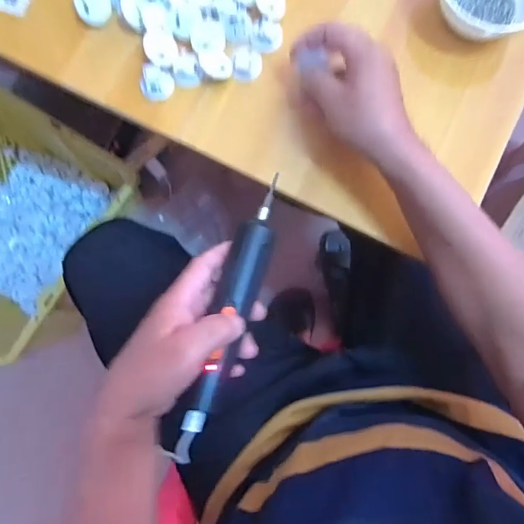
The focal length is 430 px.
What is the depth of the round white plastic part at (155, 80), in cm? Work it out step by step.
Edge pixels: (153, 64), (153, 102)
Real span ~ 3.6 cm
Span in the image = 102 - 64 = 38 px
Depth = focal length * real span / span in the image = 430 * 3.6 / 38 = 40.7 cm
